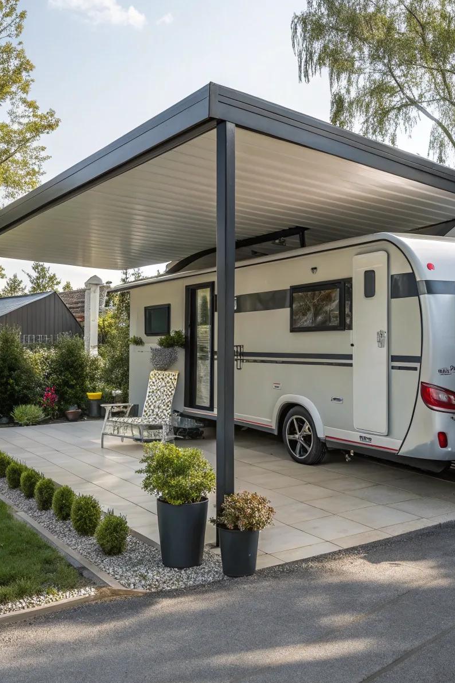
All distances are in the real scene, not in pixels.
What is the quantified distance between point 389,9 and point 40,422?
38.8 ft

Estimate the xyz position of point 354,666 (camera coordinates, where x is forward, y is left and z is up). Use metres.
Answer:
(2.82, -0.56, -1.43)

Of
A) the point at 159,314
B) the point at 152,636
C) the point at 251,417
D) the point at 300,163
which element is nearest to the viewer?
the point at 152,636

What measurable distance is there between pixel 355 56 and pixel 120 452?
11.1 metres

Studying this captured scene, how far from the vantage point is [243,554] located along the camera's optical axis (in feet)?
12.5

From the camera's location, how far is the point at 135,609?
3.40 m

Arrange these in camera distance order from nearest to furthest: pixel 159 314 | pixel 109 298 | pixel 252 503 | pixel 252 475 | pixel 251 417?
1. pixel 252 503
2. pixel 252 475
3. pixel 251 417
4. pixel 159 314
5. pixel 109 298

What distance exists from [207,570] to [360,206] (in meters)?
4.73

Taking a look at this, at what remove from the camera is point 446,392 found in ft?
17.2

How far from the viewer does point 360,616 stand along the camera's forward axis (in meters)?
3.35

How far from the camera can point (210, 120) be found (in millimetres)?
4081

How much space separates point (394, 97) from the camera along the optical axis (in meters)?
14.0

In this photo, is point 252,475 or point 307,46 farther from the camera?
point 307,46

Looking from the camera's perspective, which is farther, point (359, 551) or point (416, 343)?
point (416, 343)

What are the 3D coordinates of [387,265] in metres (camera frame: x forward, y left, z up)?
(5.72, -1.46, 0.70)

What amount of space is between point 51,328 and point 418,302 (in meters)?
23.9

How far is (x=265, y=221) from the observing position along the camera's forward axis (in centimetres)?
792

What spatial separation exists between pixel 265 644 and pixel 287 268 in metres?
4.80

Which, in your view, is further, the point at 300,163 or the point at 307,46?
the point at 307,46

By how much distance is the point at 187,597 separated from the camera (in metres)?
3.57

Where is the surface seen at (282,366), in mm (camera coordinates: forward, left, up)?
(7297, -638, -285)

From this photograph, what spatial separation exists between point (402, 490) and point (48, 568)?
11.6 feet

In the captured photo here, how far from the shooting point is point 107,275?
2280cm
